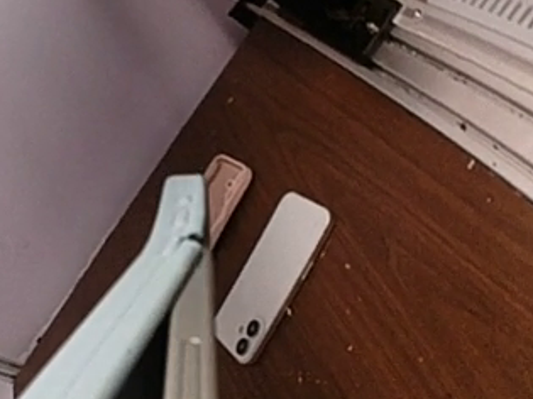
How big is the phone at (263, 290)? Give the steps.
Actual size: about 14.5 cm
Opposite edges: (230, 351), (313, 201)
Apparent size = sqrt((313 - 230)^2 + (351 - 201)^2) = 171 px
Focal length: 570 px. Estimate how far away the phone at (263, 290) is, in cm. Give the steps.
Distance = focal length * actual size / apparent size = 570 * 14.5 / 171 = 48.3 cm
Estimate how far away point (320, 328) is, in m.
0.41
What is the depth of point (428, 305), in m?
0.34
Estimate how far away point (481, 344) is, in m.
0.30
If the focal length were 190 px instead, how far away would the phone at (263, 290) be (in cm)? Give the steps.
Distance = focal length * actual size / apparent size = 190 * 14.5 / 171 = 16.1 cm
